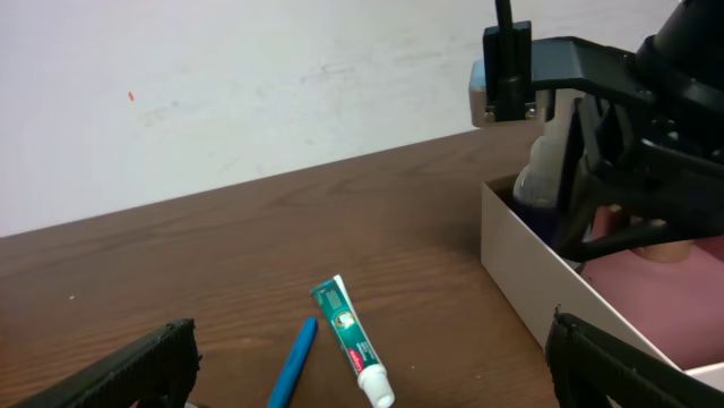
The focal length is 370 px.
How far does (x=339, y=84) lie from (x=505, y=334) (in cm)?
42.8

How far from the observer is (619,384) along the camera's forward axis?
0.218 ft

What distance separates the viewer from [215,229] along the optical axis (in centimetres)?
49.9

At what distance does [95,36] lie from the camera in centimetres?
47.5

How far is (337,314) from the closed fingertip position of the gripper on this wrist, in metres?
0.221

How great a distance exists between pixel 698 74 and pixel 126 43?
0.589 meters

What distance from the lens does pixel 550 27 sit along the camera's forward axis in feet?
1.930

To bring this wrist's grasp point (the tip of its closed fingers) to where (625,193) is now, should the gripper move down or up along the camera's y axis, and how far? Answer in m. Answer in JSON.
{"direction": "up", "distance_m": 0.039}

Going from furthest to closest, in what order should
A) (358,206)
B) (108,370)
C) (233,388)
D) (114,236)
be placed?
(114,236), (358,206), (233,388), (108,370)

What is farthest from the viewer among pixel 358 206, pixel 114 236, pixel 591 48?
pixel 114 236

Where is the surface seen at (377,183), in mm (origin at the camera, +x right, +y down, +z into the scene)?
(18, -32, 538)

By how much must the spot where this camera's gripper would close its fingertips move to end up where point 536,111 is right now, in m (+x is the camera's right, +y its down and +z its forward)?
(0.085, -0.079, 0.083)

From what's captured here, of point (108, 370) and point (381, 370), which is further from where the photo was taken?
point (381, 370)

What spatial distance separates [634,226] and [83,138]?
65.9cm

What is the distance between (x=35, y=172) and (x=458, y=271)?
621 mm

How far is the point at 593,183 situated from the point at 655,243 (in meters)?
0.054

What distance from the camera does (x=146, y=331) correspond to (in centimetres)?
35.3

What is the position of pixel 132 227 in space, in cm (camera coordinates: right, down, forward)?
(-34.3, 3.3, 53.9)

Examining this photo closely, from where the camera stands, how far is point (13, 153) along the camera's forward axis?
1.716 ft

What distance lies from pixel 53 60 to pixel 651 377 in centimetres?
65.8

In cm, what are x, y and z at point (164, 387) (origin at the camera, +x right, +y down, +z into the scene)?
(-4.5, 4.1, 8.2)

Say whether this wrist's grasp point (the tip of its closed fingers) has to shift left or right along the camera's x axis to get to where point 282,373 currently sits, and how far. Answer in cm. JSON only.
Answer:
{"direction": "left", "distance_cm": 6.1}

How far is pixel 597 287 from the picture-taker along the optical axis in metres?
0.309

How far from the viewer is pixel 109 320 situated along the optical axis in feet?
1.232

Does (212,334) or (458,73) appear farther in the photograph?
(458,73)

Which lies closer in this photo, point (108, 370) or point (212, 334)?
point (108, 370)

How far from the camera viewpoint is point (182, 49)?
1.646 ft
